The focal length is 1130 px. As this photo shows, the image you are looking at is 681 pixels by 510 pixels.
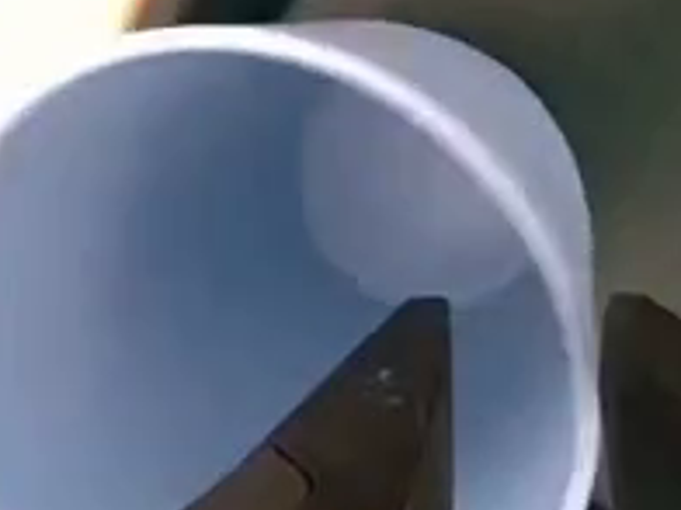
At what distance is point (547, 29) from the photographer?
21.0 centimetres

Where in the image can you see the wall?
[519,345]

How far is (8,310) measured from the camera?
0.142 metres

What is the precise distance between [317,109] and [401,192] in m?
0.022

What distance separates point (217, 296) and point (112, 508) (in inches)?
1.86

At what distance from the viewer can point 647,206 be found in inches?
8.43

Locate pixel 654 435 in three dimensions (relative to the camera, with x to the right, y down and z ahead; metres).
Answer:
(0.025, 0.014, 0.087)

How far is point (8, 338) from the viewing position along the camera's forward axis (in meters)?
0.142

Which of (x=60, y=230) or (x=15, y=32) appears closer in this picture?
(x=60, y=230)

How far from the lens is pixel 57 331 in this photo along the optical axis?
15.0cm

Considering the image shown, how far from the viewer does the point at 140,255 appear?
0.551ft

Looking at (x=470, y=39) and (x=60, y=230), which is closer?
(x=60, y=230)

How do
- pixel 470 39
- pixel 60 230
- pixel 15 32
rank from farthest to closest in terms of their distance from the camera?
pixel 15 32 → pixel 470 39 → pixel 60 230

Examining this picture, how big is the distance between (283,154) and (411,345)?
0.117 meters

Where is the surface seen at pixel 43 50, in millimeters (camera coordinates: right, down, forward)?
(-63, -44, 243)

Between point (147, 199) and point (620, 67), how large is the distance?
0.095 m

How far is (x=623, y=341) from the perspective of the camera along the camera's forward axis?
0.096 m

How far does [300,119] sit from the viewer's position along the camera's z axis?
20.8 cm
